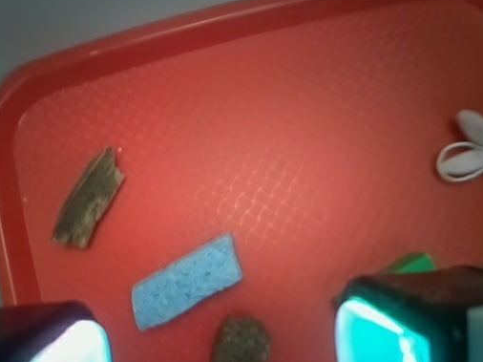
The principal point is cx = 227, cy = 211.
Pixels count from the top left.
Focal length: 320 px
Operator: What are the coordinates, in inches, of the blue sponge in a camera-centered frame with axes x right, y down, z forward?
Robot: (-1.3, 1.8, 7.0)
